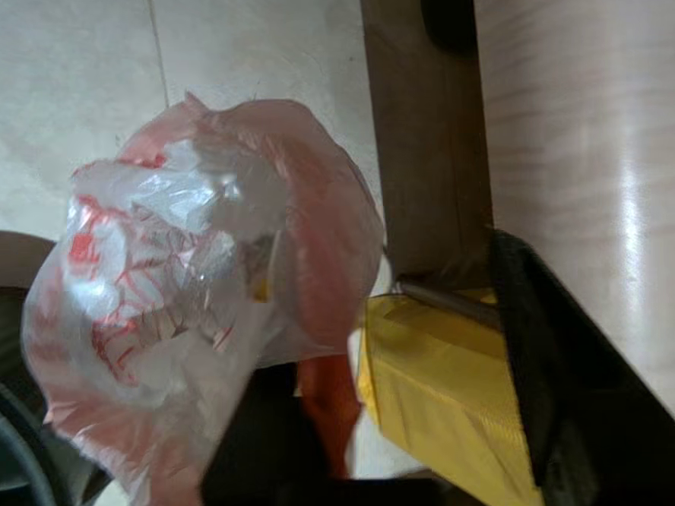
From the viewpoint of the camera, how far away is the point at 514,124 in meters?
0.156

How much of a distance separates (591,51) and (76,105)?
0.456m

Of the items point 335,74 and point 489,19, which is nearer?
point 489,19

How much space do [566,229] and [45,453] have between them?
271 millimetres

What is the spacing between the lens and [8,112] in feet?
1.482

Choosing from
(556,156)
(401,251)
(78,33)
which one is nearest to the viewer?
(556,156)

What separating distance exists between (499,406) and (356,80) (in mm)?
359

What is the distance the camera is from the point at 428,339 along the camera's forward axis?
42.0 cm

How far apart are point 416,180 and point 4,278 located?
0.429 meters

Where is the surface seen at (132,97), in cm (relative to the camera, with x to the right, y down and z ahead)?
(-18.7, -14.3, 47.2)

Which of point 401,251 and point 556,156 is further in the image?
point 401,251

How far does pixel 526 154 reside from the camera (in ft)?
0.505

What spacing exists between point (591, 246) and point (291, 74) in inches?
16.31

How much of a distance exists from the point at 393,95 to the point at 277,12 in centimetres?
14.2

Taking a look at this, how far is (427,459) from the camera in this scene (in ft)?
1.589

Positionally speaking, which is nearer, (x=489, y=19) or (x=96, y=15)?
(x=489, y=19)

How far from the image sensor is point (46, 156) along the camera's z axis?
0.462 m

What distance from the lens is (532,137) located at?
0.493ft

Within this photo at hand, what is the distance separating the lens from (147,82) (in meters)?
0.473

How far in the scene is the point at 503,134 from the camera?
0.162m

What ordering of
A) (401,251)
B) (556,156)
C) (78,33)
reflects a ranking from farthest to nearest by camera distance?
(401,251) > (78,33) > (556,156)

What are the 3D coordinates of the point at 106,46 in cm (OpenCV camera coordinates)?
(-20.5, -18.5, 46.2)

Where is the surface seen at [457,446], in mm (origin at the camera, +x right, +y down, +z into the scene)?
(102, 164, 406)
